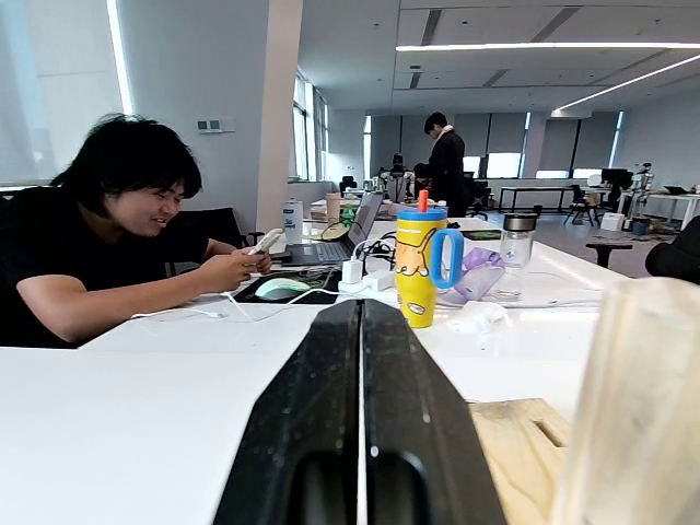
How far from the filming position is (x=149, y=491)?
28.3cm

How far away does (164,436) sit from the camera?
13.58 inches

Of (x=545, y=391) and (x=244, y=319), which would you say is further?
(x=244, y=319)

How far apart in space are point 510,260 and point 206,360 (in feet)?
2.04

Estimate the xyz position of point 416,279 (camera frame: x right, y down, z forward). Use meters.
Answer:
(0.103, -0.011, 0.574)

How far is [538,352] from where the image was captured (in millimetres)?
516

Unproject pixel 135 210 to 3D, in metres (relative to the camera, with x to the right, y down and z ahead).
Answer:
(-0.494, -0.168, 0.739)

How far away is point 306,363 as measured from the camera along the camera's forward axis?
6.3 centimetres

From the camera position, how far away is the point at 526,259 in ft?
2.35

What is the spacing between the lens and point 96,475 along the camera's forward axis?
297mm

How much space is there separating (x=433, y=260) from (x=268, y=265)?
492mm

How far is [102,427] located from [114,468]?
75 mm

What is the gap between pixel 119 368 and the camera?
47.3 cm

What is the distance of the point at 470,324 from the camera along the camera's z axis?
60.3 cm

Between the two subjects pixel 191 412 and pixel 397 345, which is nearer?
pixel 397 345

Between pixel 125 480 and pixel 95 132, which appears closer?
pixel 125 480

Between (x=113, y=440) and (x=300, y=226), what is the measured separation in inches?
44.44
